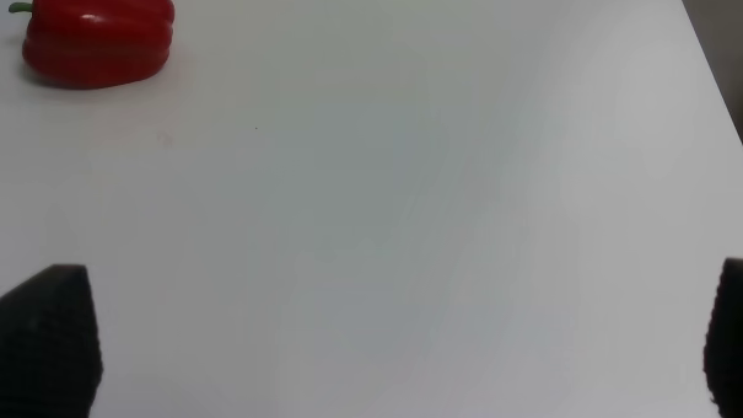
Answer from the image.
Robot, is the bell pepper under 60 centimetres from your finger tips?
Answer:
Yes
